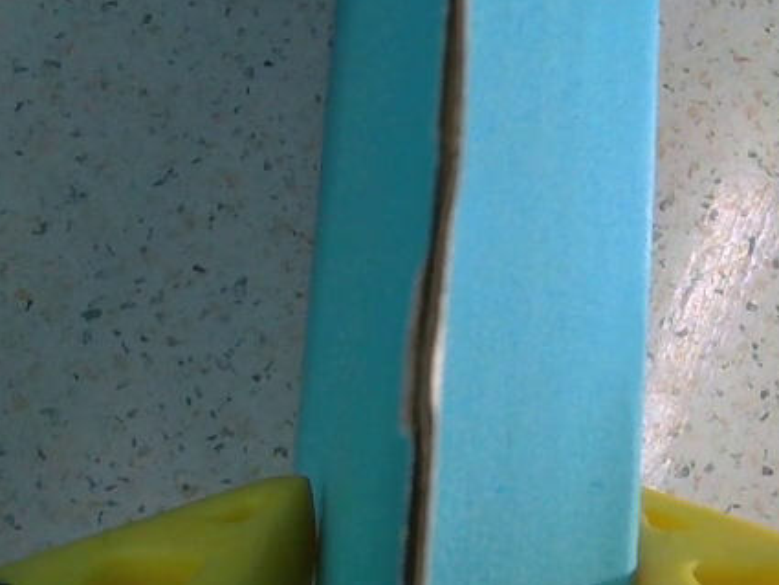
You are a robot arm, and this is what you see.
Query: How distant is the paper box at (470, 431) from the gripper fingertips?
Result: 36 mm.
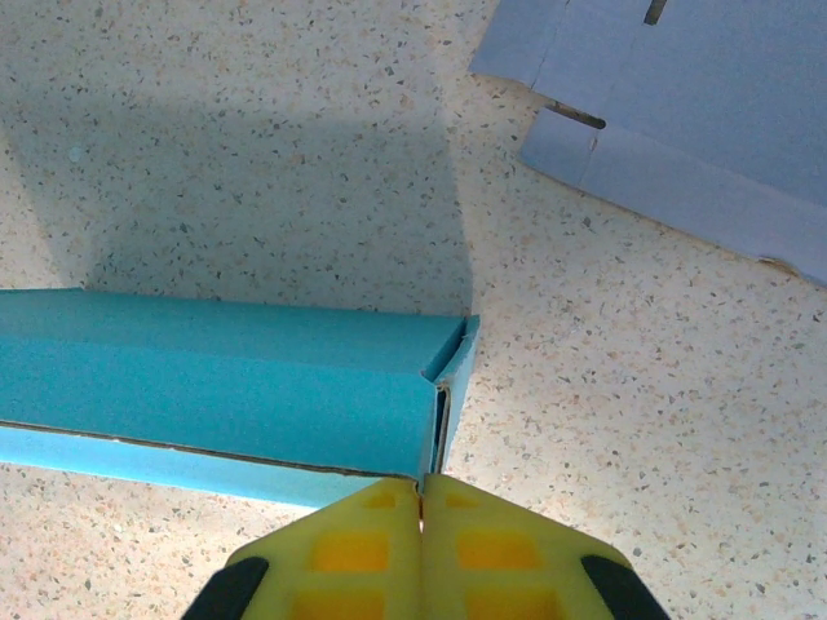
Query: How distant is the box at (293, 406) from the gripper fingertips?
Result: 34 mm.
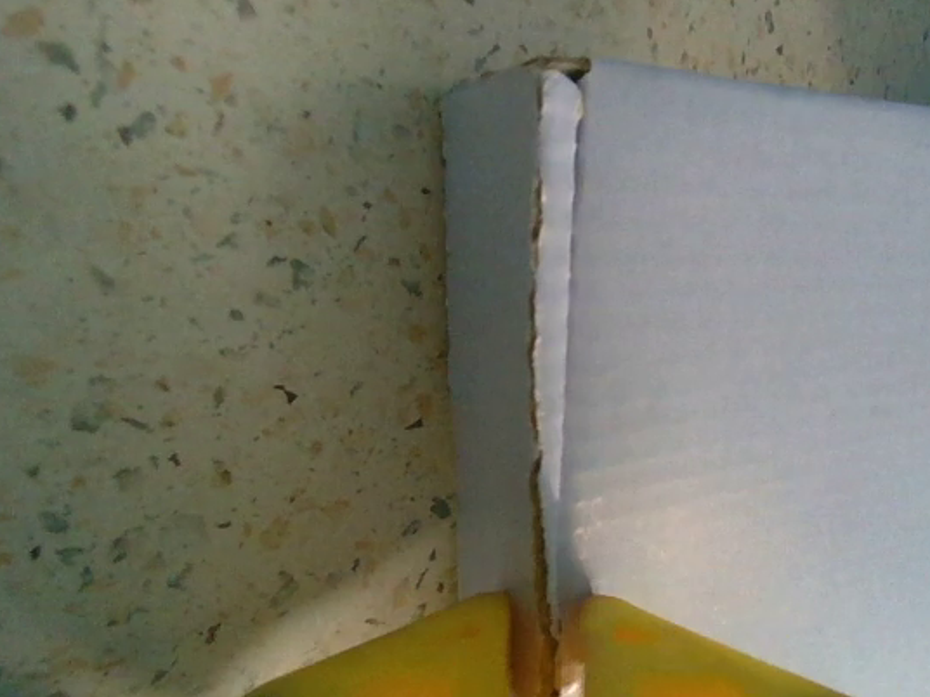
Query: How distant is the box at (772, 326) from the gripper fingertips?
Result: 54 mm.
